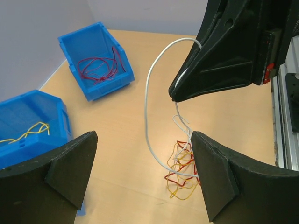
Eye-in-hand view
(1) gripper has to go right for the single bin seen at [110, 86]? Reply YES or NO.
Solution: NO.
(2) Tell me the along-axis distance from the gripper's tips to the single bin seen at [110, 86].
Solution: 12.3 in.
